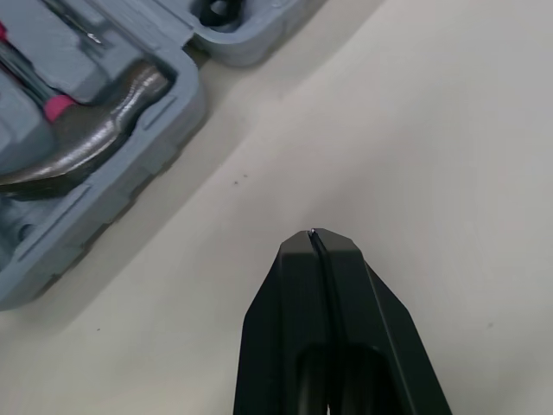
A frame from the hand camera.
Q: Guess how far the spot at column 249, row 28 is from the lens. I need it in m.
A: 0.125
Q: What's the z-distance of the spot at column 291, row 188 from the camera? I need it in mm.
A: 128
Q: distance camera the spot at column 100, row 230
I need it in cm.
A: 13.4
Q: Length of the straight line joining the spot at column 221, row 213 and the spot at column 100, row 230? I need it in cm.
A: 4.9
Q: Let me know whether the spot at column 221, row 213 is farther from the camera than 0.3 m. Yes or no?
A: no
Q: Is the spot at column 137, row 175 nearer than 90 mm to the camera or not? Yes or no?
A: no
